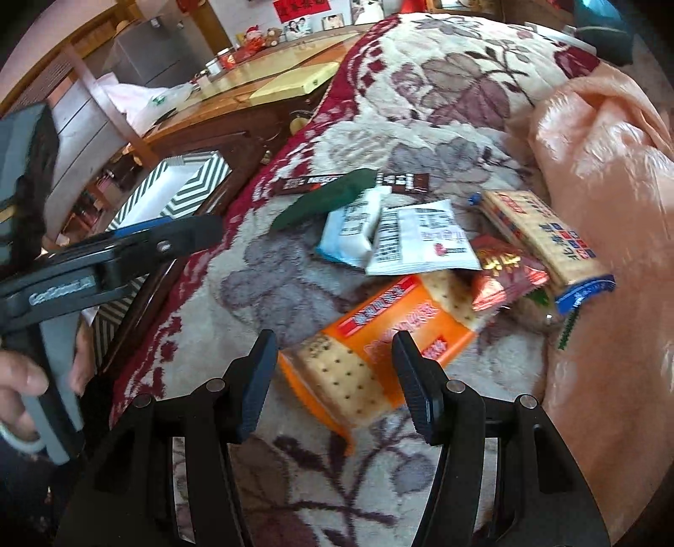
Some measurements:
Could you tell me how far apart the spot at (437, 295) and the spot at (535, 374) really are, in cm? No need to be exact. Number only.
Answer: 9
How far away does the spot at (535, 374) sit from the point where this was shot, in cm? No need to be exact. Number only.
Answer: 12
Estimate the camera's range to the spot at (520, 207). [cm] No need to be exact. Number only.
Answer: 15
Camera distance of the spot at (164, 111), in cm? No need to be exact. Number only.
Answer: 87
Quick one: depth of the spot at (239, 406), in cm? No need to be exact. Number only.
Answer: 7
